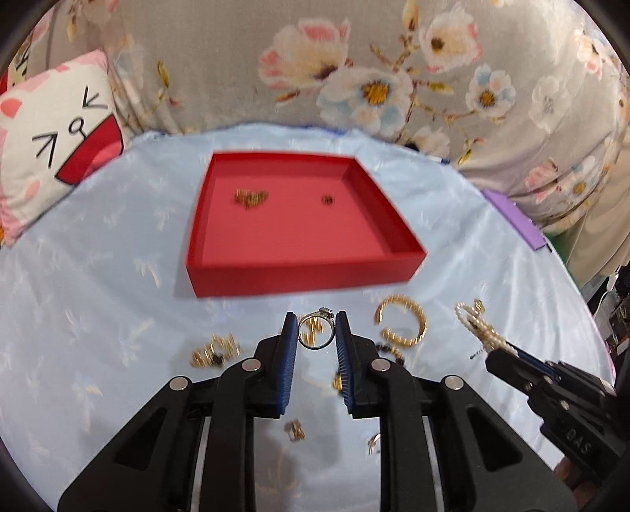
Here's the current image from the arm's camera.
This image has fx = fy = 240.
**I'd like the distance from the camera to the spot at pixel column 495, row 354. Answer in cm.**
11.7 cm

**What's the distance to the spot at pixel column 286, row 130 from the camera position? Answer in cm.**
50.0 cm

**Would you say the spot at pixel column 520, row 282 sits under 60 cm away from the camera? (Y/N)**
Y

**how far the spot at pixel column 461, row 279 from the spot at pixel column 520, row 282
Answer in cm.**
17.5 cm

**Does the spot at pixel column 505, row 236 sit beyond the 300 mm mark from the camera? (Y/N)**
Y

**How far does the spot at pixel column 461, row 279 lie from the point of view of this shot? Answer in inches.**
12.0 in

